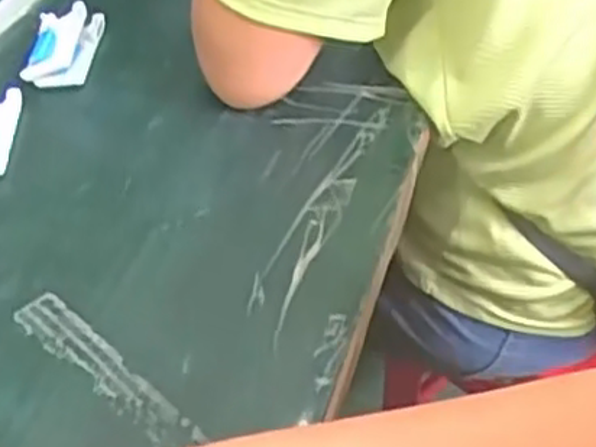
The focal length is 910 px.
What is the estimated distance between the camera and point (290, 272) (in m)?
0.564

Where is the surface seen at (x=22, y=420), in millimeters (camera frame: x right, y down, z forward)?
(-153, 109, 498)

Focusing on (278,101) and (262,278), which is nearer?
(262,278)

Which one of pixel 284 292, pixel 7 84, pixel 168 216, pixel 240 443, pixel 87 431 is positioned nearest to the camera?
pixel 240 443

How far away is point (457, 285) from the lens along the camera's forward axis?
2.491 feet

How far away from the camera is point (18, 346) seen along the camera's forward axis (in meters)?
0.543

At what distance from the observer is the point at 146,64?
801 millimetres

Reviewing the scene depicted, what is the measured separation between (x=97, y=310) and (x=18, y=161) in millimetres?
183

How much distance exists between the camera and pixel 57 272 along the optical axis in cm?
58.4

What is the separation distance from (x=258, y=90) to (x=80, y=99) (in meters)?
0.168

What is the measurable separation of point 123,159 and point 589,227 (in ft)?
1.156

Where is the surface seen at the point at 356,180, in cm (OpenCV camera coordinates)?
(4.0, -2.9, 62.5)

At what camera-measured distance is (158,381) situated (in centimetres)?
50.6

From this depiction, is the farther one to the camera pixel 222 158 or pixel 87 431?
pixel 222 158

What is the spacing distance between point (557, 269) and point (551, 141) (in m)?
0.120

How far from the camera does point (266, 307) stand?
1.766 feet

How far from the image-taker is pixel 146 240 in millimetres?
590

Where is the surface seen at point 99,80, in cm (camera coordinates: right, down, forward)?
(-17.0, -12.2, 78.4)

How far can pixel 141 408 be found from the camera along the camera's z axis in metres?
0.492

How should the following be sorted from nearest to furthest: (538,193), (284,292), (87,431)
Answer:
(87,431) → (284,292) → (538,193)

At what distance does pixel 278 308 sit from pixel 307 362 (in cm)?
4.6

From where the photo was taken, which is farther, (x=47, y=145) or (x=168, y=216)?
(x=47, y=145)

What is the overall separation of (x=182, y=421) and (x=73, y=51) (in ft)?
1.439
